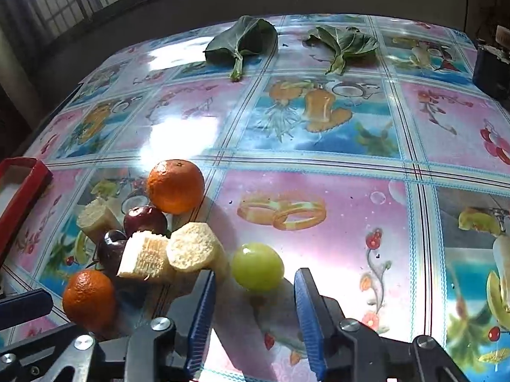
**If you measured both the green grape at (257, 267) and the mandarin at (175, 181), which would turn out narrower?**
the green grape

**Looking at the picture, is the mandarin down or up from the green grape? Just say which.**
up

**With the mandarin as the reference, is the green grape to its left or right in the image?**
right

